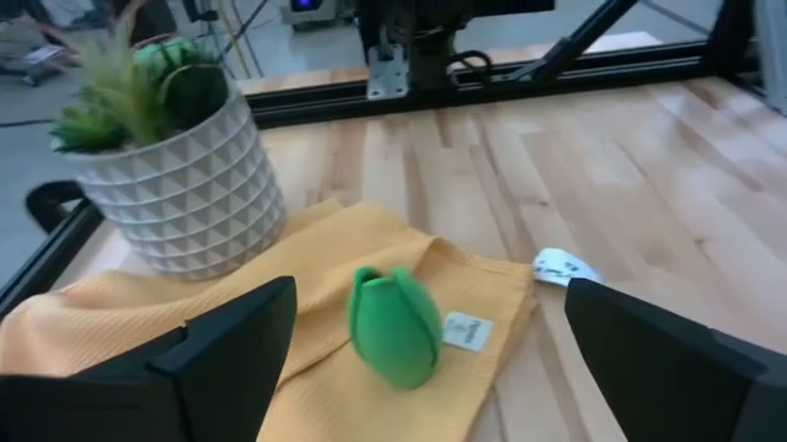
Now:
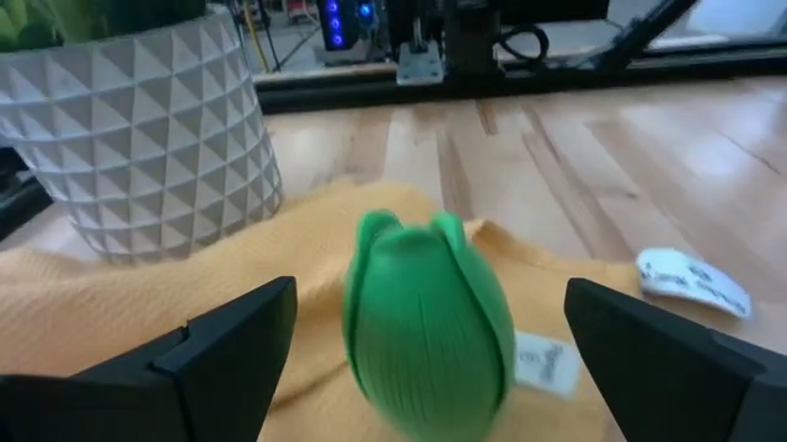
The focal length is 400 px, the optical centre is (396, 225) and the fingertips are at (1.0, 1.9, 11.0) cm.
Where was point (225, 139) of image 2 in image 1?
[247, 187]
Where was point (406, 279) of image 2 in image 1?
[379, 306]
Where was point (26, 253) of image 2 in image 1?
[113, 278]
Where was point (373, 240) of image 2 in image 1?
[362, 283]
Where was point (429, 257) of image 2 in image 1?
[391, 293]
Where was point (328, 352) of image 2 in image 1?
[337, 334]
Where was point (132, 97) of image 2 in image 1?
[186, 173]
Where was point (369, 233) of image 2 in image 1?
[360, 280]
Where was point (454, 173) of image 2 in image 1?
[416, 186]
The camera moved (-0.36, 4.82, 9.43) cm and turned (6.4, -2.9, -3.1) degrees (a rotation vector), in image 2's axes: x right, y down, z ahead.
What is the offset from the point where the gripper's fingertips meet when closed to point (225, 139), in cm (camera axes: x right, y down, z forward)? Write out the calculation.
Match in image 1: (247, 187)
Lens distortion: small
Corrected for the turn = (247, 187) rotated by (-6.4, 2.9, 3.1) degrees = (271, 225)
Disparity in y = 225 − 139 = 86 px
Pixels from centre = 225 − 225 = 0 px
Depth = (focal length × move down − pixels from centre × move ahead) / disparity = (400 × 4.82 − 0 × 9.43) / 86 = (1928 − 0) / 86 = 1928 / 86 = 22.4 cm
Right of the camera = (x − centre x) × depth / focal length = (225 − 396) × 22.4 / 400 = -9.6 cm
Down from the camera = (y − centre y) × depth / focal length = (139 − 225) × 22.4 / 400 = -4.8 cm
From the fingertips = (right, down, depth) − fingertips = (-9.6, -4.8, 22.4) − (1.0, 1.9, 11.0) = (-10.6, -6.7, 11.4) cm
Between the fingers? no
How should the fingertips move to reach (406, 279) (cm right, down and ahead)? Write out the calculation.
Match in image 1: (379, 306)
Lens distortion: small
Corrected for the turn = (379, 306) rotated by (-6.4, 2.9, 3.1) degrees = (393, 353)
Disparity in y = 353 − 279 = 74 px
Pixels from centre = 353 − 225 = 128 px
Depth = (focal length × move down − pixels from centre × move ahead) / disparity = (400 × 4.82 − 128 × 9.43) / 74 = (1928 − 1207.04) / 74 = 720.96 / 74 = 9.7 cm
Right of the camera = (x − centre x) × depth / focal length = (406 − 396) × 9.7 / 400 = 0.2 cm
Down from the camera = (y − centre y) × depth / focal length = (279 − 225) × 9.7 / 400 = 1.3 cm
From the fingertips = (right, down, depth) − fingertips = (0.2, 1.3, 9.7) − (1.0, 1.9, 11.0) = (-0.8, -0.6, -1.3) cm
Between the fingers? yes
